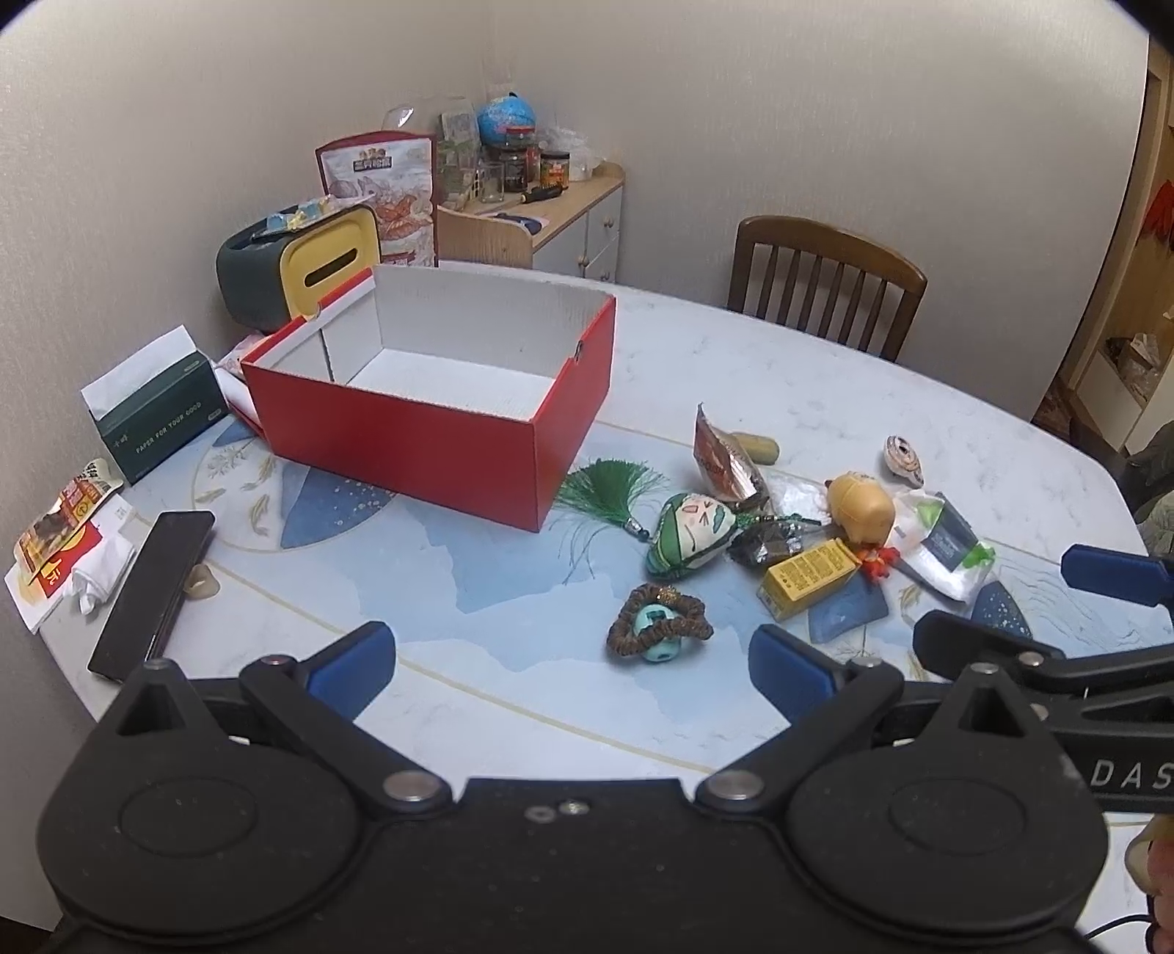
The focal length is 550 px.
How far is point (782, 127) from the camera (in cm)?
96.8
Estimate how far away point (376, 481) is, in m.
0.450
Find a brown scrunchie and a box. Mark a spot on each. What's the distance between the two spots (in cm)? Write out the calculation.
Brown scrunchie: pixel (690, 624), depth ≈ 33.2 cm
Box: pixel (467, 415), depth ≈ 35.9 cm
Difference across the image ≈ 19.7 cm
Depth difference = 35.9 − 33.2 = 2.7 cm
Straight-line distance = √(difference across the image² + depth difference²) = √(19.7² + 2.7²) = 19.9 cm
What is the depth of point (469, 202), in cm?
95.5
